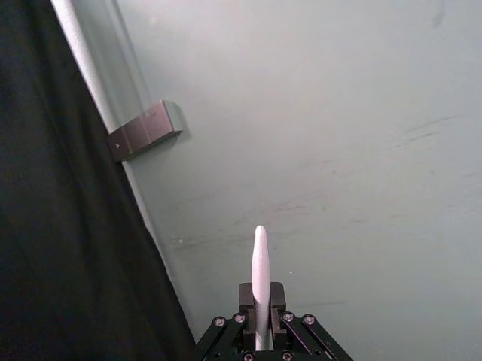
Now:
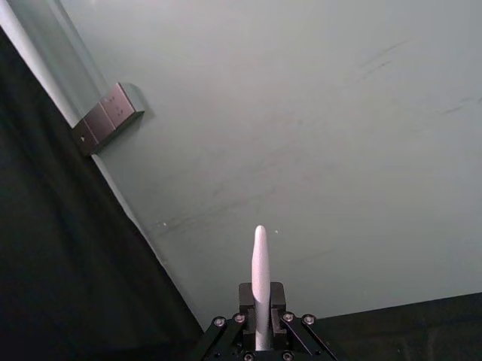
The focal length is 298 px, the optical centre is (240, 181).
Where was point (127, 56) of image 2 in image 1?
[175, 76]
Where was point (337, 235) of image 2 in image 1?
[352, 289]
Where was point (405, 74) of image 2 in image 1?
[449, 148]
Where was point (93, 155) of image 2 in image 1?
[124, 162]
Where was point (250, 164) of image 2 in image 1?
[276, 202]
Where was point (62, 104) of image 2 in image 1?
[104, 109]
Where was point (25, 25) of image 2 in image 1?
[85, 32]
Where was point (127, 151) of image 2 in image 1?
[157, 165]
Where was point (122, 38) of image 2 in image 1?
[173, 60]
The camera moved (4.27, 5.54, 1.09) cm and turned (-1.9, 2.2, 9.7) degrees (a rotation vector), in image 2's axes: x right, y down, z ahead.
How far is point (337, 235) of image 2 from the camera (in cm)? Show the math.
In image 1: (352, 289)
Lens distortion: small
Without the rotation = (352, 289) rotated by (1.9, -2.2, -9.7) degrees = (353, 258)
Disparity in y = 258 - 235 = 23 px
Pixels from centre = 258 - 181 = 77 px
Depth = (focal length * move down - pixels from centre * move ahead) / disparity = (298 * 5.54 - 77 * 1.09) / 23 = (1650.92 - 83.93) / 23 = 1566.99 / 23 = 68.1 cm
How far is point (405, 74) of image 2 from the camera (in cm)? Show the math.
In image 1: (449, 148)
Lens distortion: small
Without the rotation = (449, 148) rotated by (1.9, -2.2, -9.7) degrees = (425, 106)
Disparity in y = 106 - 74 = 32 px
Pixels from centre = 106 - 181 = -75 px
Depth = (focal length * move down - pixels from centre * move ahead) / disparity = (298 * 5.54 - (-75) * 1.09) / 32 = (1650.92 - (-81.75)) / 32 = 1732.67 / 32 = 54.1 cm
